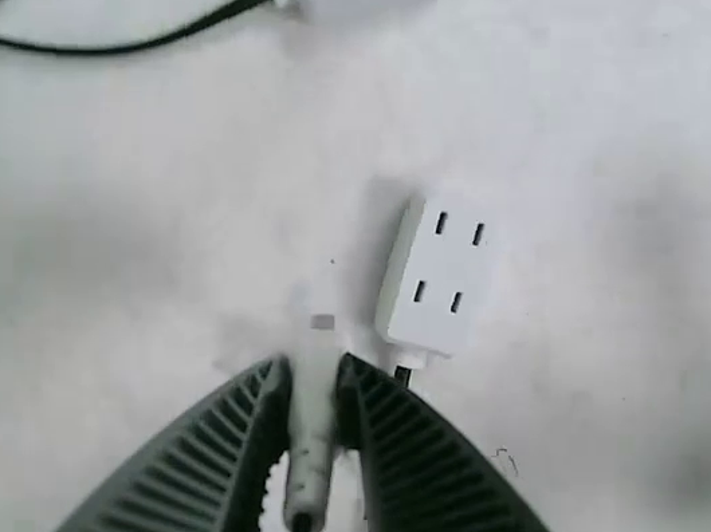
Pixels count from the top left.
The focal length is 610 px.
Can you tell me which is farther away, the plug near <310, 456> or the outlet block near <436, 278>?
The outlet block.
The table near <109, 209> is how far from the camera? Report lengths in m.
0.177m.
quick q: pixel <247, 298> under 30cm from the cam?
Yes.
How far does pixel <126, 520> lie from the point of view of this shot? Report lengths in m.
0.083m.
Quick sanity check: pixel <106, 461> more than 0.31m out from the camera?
No.
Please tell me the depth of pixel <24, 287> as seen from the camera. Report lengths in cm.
17.8cm.
